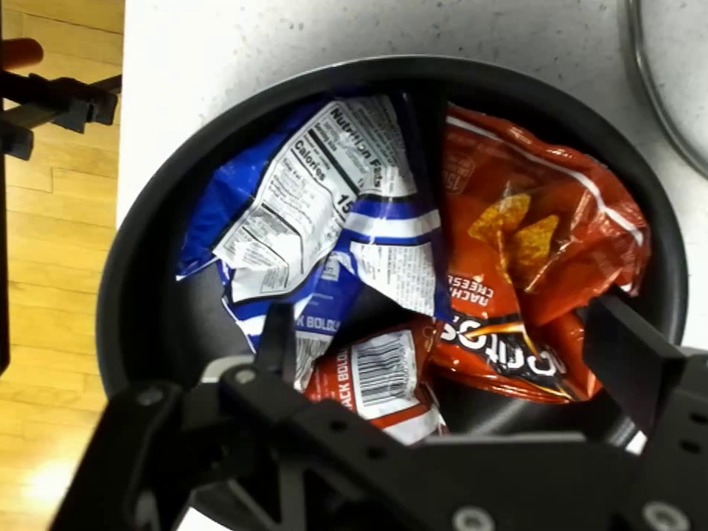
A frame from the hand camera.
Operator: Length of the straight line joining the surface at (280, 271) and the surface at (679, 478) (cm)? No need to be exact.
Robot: About 20 cm
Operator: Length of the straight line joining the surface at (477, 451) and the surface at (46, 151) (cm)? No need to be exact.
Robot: About 128 cm
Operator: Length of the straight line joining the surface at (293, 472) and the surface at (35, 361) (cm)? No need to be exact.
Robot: About 153 cm
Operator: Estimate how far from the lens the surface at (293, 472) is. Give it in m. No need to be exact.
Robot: About 0.10 m
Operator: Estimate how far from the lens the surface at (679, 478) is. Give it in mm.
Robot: About 79 mm
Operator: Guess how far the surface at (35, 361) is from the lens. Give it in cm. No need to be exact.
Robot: About 138 cm
